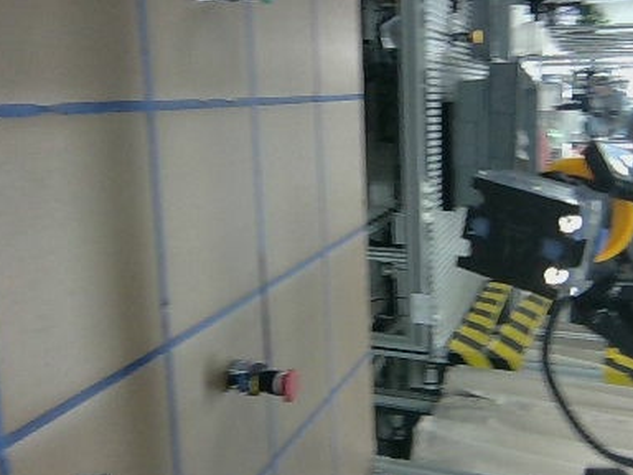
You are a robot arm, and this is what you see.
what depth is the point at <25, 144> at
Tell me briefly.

Maybe 0.567 metres.

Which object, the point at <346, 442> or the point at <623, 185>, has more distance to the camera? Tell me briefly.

The point at <346, 442> sits farther back.

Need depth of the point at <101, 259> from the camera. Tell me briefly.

Maybe 0.666 metres.

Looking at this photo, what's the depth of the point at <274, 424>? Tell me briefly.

Maybe 1.061 metres.

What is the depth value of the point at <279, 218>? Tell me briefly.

The camera is 1.043 metres from the point at <279, 218>.

